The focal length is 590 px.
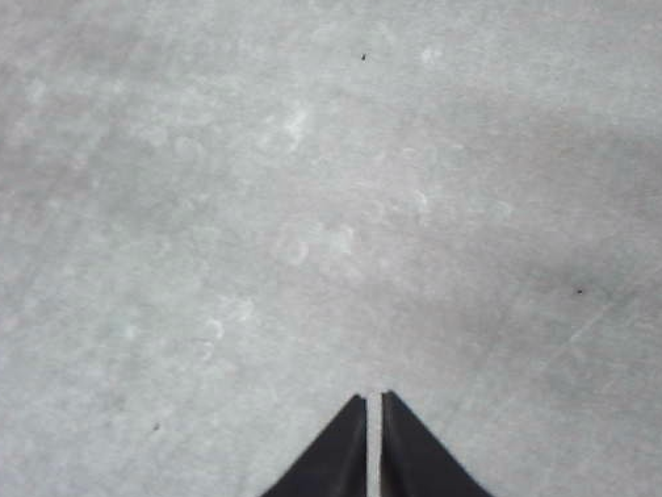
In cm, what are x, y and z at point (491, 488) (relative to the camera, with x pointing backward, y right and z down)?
(-26.4, 7.3, 11.0)

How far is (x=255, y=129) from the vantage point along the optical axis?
0.366 meters

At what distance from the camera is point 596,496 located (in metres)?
0.252

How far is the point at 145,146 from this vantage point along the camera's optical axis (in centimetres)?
38.3

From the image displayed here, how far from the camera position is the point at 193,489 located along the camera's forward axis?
0.986 feet

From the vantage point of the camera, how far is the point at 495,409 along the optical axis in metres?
0.275

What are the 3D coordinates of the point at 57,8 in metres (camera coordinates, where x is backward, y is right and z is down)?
(-0.445, -0.193, -0.170)

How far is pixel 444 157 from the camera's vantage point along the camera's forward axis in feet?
1.073

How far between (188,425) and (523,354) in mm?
175

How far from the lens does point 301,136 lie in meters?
0.356

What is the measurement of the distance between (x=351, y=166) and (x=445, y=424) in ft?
0.495

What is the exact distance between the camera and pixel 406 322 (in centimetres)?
30.1

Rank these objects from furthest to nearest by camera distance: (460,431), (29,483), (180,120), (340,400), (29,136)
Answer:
1. (29,136)
2. (180,120)
3. (29,483)
4. (340,400)
5. (460,431)

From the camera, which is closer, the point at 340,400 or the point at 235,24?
the point at 340,400

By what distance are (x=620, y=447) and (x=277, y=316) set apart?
17.9 centimetres

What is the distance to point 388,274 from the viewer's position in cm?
31.2

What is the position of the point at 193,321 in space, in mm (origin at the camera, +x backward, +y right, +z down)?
(-333, -75, 40)

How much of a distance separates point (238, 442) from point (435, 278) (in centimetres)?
13.1

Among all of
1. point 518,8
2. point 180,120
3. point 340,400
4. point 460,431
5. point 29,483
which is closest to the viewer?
point 460,431

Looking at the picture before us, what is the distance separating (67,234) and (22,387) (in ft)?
0.301

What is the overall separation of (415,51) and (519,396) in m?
0.207

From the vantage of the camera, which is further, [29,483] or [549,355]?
[29,483]
